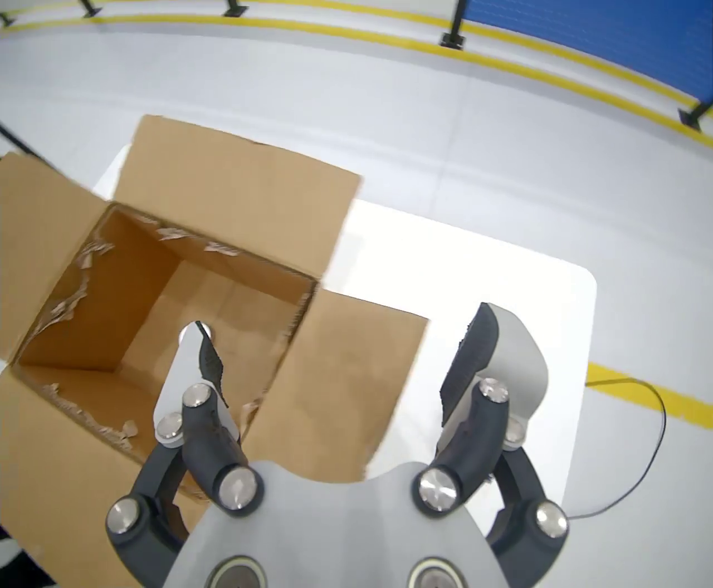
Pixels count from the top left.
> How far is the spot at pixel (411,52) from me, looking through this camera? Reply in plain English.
That's 1.54 m.
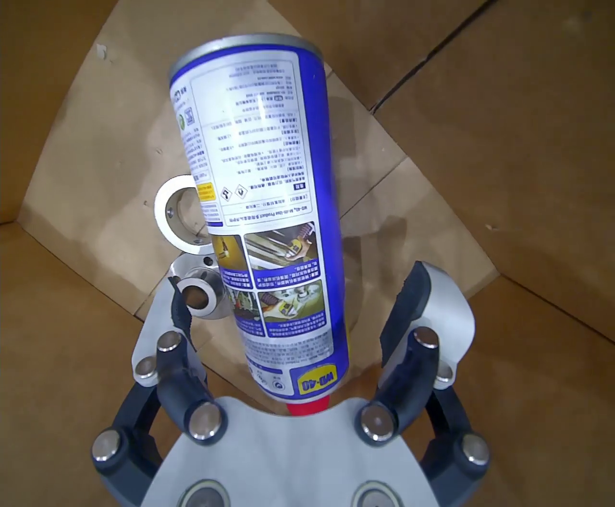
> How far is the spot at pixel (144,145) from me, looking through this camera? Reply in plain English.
That's 0.14 m.
